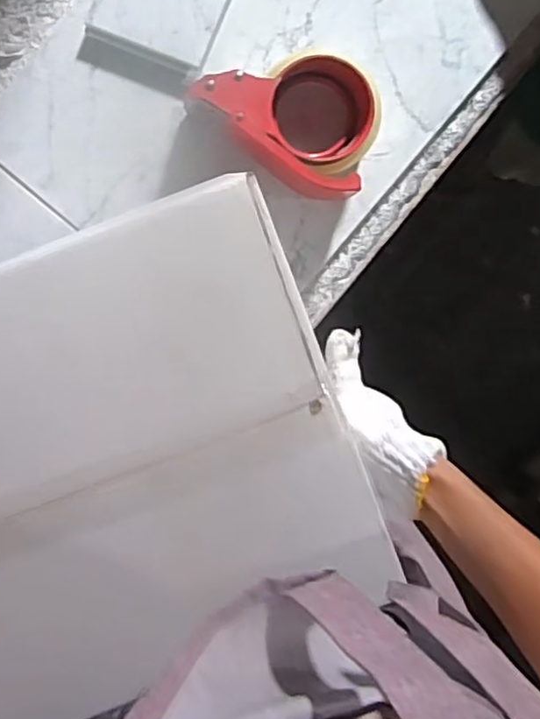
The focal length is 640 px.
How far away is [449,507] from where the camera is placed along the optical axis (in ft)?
1.61

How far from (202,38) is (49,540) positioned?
395 millimetres

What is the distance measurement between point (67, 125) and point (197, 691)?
41.6 centimetres

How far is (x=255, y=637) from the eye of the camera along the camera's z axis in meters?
0.38

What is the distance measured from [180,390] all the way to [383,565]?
17.8 cm

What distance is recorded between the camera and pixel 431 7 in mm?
513

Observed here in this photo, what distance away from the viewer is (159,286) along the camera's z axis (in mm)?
423

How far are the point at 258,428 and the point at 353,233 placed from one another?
0.20 meters

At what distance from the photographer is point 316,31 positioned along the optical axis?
50.5cm

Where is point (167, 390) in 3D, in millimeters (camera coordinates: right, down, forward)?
(-74, 17, 442)

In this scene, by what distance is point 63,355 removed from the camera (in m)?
0.42

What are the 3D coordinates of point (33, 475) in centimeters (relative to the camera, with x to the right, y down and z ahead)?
(-16.8, 7.8, 44.4)

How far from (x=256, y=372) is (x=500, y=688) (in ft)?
0.68

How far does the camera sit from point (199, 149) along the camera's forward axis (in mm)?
506

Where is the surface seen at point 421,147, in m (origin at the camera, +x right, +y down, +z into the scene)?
(0.121, -0.181, 0.536)

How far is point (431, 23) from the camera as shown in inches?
20.28

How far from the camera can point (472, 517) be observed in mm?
485

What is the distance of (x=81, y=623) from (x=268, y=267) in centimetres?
28.2
